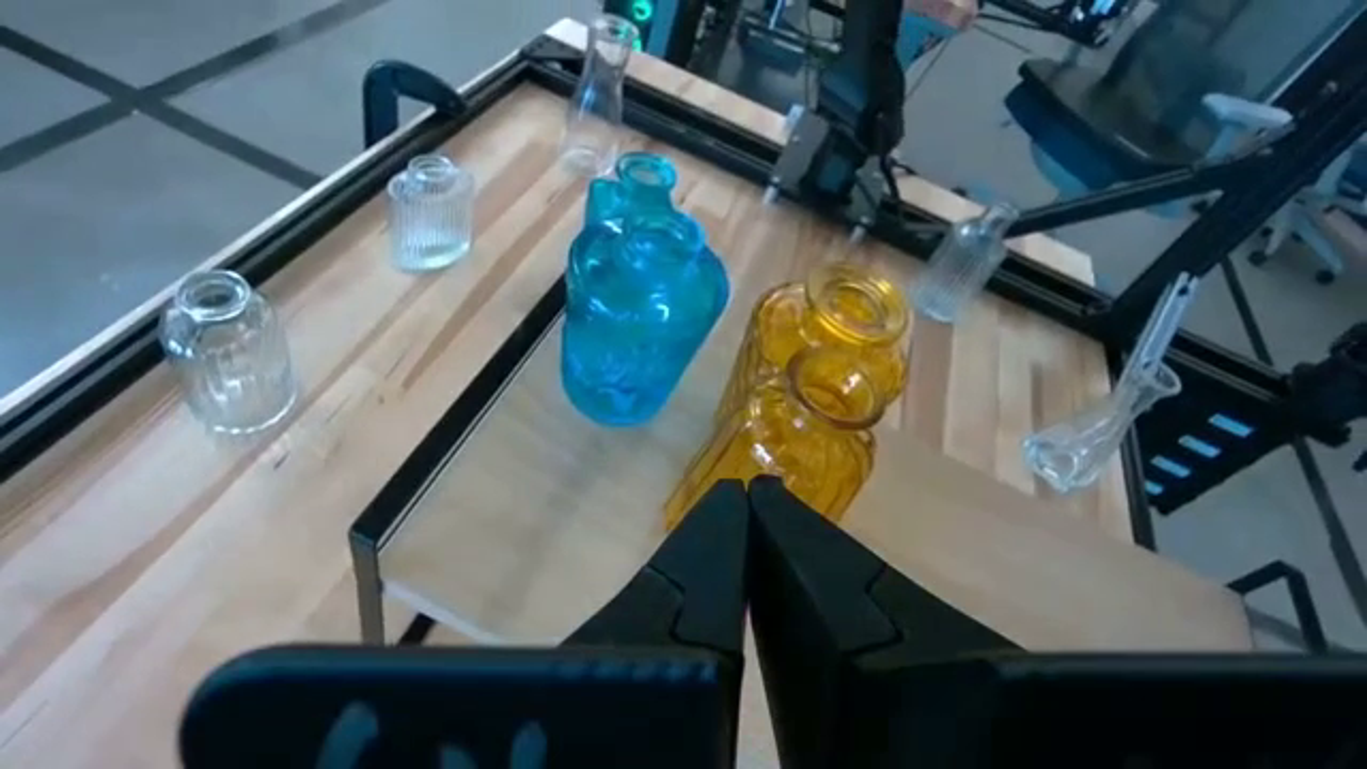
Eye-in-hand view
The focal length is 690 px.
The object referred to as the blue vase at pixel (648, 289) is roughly 102 mm long.
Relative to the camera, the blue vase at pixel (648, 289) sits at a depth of 278 mm.
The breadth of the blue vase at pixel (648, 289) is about 63 mm.
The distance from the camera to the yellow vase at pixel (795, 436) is 233 mm.
